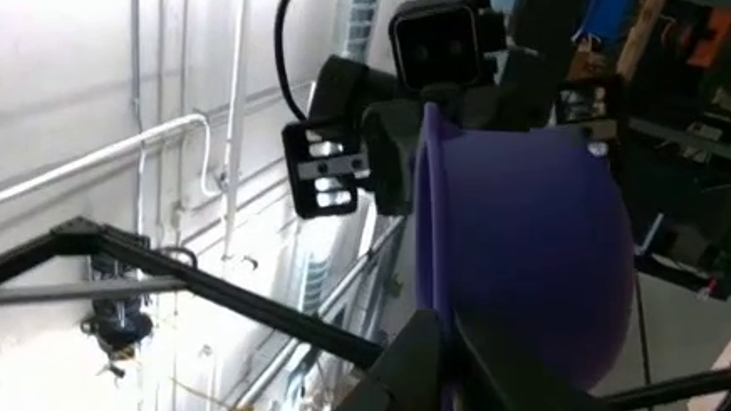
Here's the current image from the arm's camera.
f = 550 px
Operator: How far does the point at (550, 275) lie from the point of view of this shot?
Robot: around 0.4 ft
Operator: Which has the lower depth value, the point at (243, 158) or the point at (624, 265)?
Robot: the point at (624, 265)
Operator: Not the pixel distance, the real one: how far is the point at (243, 158) from the point at (171, 123)?
Robot: around 2.8 ft
Operator: How far does the point at (248, 145) lie from the point of view of this shot?
Robot: around 13.0 ft
Operator: The point at (237, 124) is further than the point at (601, 255) by how much?
Robot: around 11.2 ft
Operator: How far away from the viewer does the point at (171, 123) sit?
Robot: around 10.3 ft
Operator: Estimate the real-world distance between the point at (550, 275) and the point at (237, 124).
Robot: around 11.7 ft
Operator: Estimate, in the real 3D scene, the distance from the point at (624, 265) to the point at (248, 145).
Robot: around 13.0 ft
